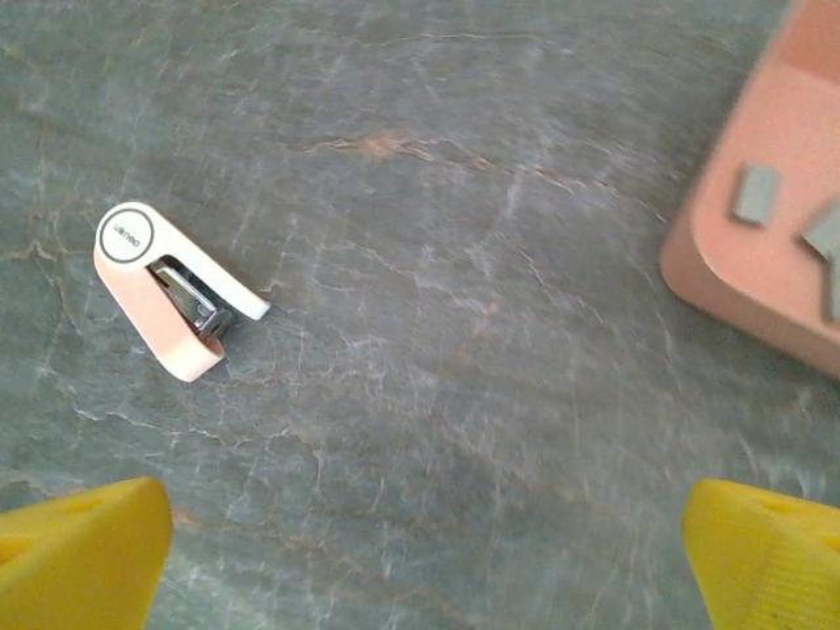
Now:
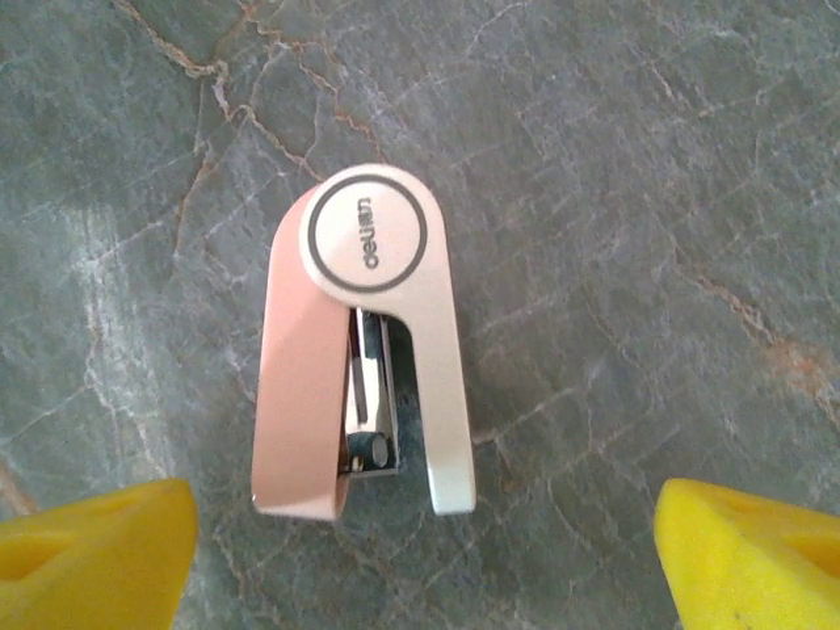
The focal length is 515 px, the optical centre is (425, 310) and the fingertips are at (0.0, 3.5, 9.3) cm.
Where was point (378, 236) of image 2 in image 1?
[131, 233]
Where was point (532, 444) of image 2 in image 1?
[292, 270]
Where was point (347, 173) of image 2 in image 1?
[102, 222]
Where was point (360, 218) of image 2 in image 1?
[119, 232]
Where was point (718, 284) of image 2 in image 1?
[314, 143]
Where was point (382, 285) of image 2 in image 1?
[146, 248]
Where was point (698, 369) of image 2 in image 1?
[335, 181]
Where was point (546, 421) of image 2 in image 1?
[291, 256]
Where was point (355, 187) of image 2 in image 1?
[109, 223]
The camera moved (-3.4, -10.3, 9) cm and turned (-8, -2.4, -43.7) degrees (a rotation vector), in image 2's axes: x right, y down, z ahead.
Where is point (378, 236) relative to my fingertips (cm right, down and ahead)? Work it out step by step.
In image 1: (131, 233)
Lens distortion: small
Corrected for the turn = (131, 233) rotated by (8, 2.4, 43.7) degrees = (306, -18)
Shift in y = -18 − 236 = -254 px
Pixels from centre = -18 − 310 = -328 px
Depth = (focal length × move down − pixels from centre × move ahead) / shift = (515 × (-10.3) − (-328) × 9) / (-254) = (-5304.5 − (-2952)) / (-254) = -2352.5 / (-254) = 9.3 cm
Right of the camera = (x − centre x) × depth / focal length = (378 − 425) × 9.3 / 515 = -0.8 cm
Down from the camera = (y − centre y) × depth / focal length = (236 − 310) × 9.3 / 515 = -1.3 cm
From the fingertips = (right, down, depth) − fingertips = (-0.8, -1.3, 9.3) − (0.0, 3.5, 9.3) = (-0.8, -4.8, 0.0) cm
Would closing now pinch that exact spot? no
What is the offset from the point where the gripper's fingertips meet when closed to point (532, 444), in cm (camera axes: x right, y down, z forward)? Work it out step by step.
In image 1: (292, 270)
Lens distortion: small
Corrected for the turn = (292, 270) rotated by (8, 2.4, 43.7) degrees = (401, 128)
Shift in y = 128 − 444 = -316 px
Pixels from centre = 128 − 310 = -182 px
Depth = (focal length × move down − pixels from centre × move ahead) / shift = (515 × (-10.3) − (-182) × 9) / (-316) = (-5304.5 − (-1638)) / (-316) = -3666.5 / (-316) = 11.6 cm
Right of the camera = (x − centre x) × depth / focal length = (532 − 425) × 11.6 / 515 = 2.4 cm
Down from the camera = (y − centre y) × depth / focal length = (444 − 310) × 11.6 / 515 = 3.0 cm
From the fingertips = (right, down, depth) − fingertips = (2.4, 3.0, 11.6) − (0.0, 3.5, 9.3) = (2.4, -0.5, 2.3) cm
Would closing now pinch that exact spot? no
